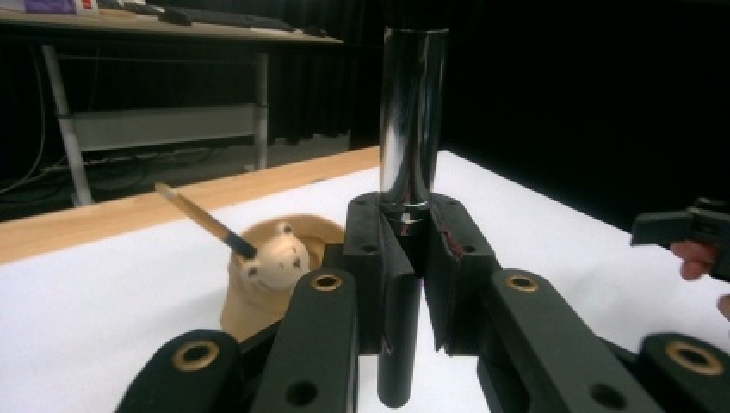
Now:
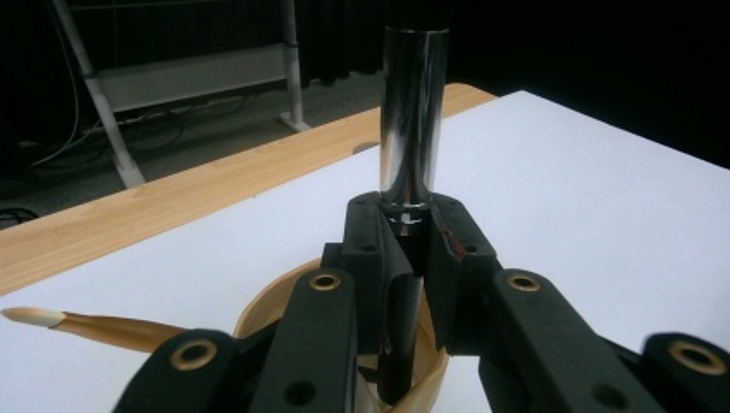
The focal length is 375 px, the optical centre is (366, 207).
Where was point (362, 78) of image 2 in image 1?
[324, 140]
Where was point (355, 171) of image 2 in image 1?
[314, 196]
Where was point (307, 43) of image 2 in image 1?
[275, 105]
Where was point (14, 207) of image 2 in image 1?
out of view
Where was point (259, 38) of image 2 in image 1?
[232, 97]
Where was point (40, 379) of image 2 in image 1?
[78, 303]
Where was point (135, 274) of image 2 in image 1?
[142, 248]
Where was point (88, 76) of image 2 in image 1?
[63, 116]
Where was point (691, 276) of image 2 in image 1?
[537, 271]
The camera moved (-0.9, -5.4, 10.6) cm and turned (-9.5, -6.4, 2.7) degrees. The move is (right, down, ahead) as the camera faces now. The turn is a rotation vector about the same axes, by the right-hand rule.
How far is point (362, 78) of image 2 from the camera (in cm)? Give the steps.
In image 1: (324, 140)
Lens distortion: small
With the camera's turn undone = (324, 140) rotated by (9.5, 6.4, -2.7) degrees = (360, 75)
Shift in y = 75 − 78 = -3 px, too small to triangulate
Depth by eye ≈ 250.9 cm
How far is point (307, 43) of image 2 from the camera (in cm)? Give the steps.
In image 1: (275, 105)
Lens distortion: small
With the camera's turn undone = (275, 105) rotated by (9.5, 6.4, -2.7) degrees = (308, 41)
Shift in y = 41 − 43 = -2 px, too small to triangulate
Depth by eye ≈ 207.1 cm
